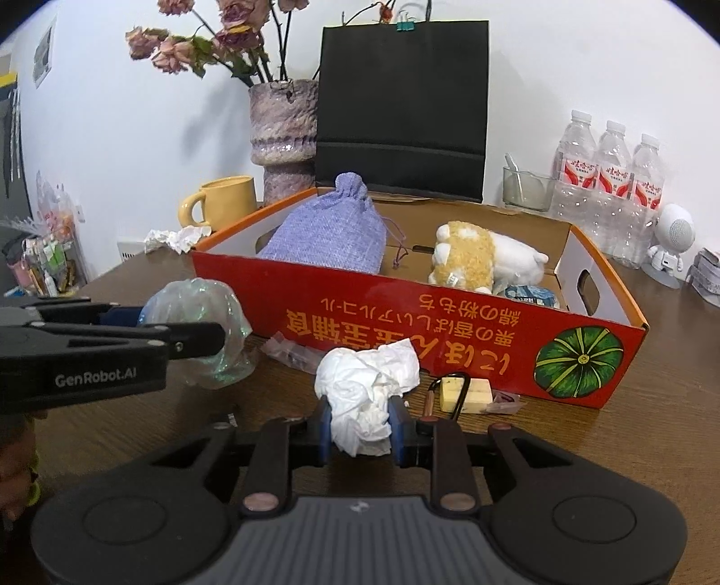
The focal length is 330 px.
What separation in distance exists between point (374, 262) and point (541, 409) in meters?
0.17

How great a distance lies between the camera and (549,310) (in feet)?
0.54

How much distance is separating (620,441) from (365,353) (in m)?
0.18

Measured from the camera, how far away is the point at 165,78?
596 mm

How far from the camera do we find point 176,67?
34.3 centimetres

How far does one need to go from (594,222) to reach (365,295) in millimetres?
446

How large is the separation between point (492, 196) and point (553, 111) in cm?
19.0

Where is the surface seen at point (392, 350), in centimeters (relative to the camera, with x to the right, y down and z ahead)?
(1.7, 1.5, 18.2)

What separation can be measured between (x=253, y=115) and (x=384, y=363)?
0.52 metres

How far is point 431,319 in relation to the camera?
19.6 cm

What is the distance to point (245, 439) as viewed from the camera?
8.6 centimetres

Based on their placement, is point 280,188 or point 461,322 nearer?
point 461,322

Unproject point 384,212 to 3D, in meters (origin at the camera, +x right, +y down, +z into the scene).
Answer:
(0.029, -0.137, 0.398)

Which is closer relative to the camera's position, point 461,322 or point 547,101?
point 461,322

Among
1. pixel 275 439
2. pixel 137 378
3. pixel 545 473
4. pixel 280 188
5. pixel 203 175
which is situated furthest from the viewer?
pixel 203 175

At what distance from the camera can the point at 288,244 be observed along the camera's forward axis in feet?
0.82

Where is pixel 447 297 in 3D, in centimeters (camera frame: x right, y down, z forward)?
(4.8, -1.5, 18.3)

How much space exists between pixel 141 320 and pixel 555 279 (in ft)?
1.34

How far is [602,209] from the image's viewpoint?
15.61 inches

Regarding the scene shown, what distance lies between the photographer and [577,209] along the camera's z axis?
418 mm

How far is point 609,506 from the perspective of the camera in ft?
0.15

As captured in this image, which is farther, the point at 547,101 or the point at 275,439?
the point at 547,101

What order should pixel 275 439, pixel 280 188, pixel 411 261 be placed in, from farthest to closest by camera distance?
pixel 280 188
pixel 411 261
pixel 275 439
